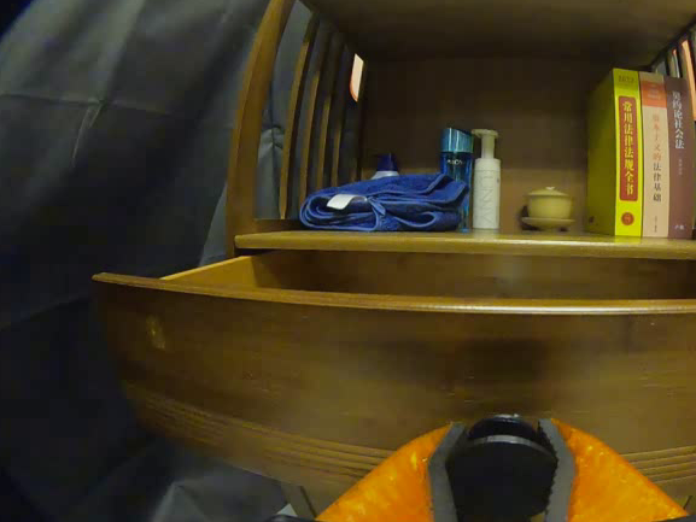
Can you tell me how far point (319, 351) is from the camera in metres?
0.171

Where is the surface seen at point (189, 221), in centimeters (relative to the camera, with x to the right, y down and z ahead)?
(-40.9, -10.6, 90.6)

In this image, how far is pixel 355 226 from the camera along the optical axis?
0.485 metres

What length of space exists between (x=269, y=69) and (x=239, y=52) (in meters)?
0.746

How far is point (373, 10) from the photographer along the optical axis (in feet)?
1.644

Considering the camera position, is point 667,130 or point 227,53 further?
point 227,53

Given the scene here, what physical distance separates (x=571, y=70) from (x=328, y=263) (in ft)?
2.000

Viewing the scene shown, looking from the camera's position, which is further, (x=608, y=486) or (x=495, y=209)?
(x=495, y=209)

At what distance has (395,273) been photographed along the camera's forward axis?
45.8 centimetres

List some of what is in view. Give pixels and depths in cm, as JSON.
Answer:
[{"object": "table", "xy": [507, 245], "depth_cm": 31.8}, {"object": "round knob", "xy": [499, 464], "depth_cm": 9.4}, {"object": "small lidded pot", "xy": [549, 206], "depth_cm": 54.2}, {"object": "folded blue towel", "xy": [384, 203], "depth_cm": 45.8}, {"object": "white pump bottle", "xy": [486, 179], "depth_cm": 60.6}]

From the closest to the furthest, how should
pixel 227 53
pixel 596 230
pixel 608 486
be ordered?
pixel 608 486
pixel 596 230
pixel 227 53

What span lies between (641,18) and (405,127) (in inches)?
19.26

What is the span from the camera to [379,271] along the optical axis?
465 millimetres

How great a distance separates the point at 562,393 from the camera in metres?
0.133

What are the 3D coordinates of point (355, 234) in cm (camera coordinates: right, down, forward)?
(0.7, -3.2, 41.7)

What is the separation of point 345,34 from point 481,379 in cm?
68.5

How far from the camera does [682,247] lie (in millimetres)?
261

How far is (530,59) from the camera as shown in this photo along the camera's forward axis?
0.605 metres
